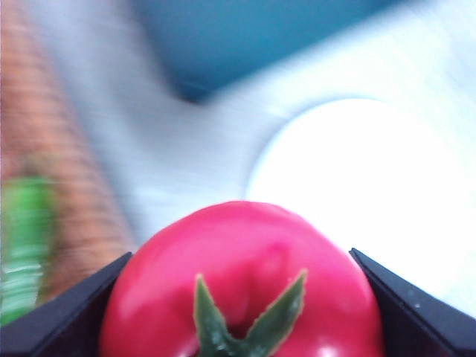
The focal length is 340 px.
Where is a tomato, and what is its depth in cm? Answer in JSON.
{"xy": [248, 248], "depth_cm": 8.1}
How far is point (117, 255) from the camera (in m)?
0.21
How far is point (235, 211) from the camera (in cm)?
9.3
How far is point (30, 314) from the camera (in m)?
0.08
